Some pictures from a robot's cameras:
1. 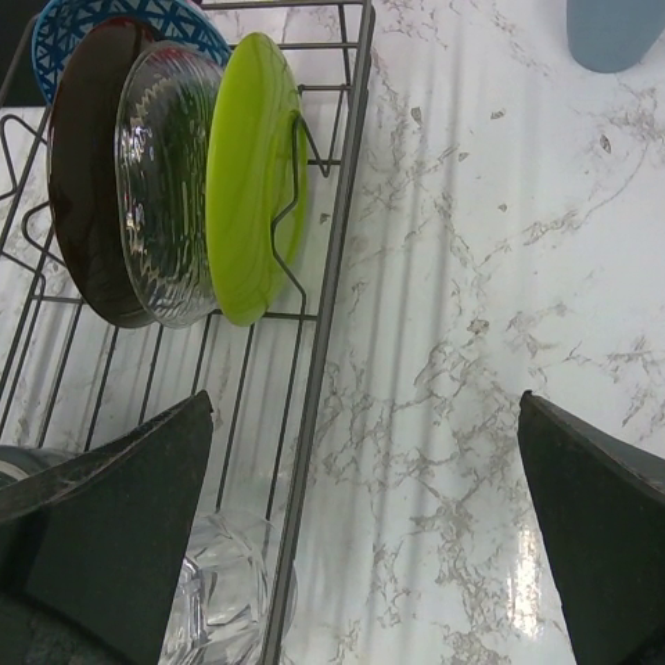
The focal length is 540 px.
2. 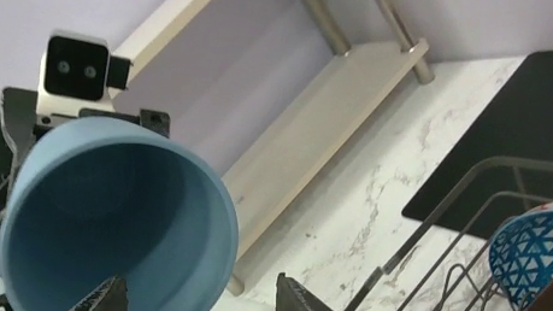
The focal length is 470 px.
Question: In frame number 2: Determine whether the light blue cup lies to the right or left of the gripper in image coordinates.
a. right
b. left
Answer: b.

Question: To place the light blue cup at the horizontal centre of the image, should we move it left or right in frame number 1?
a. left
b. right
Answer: a.

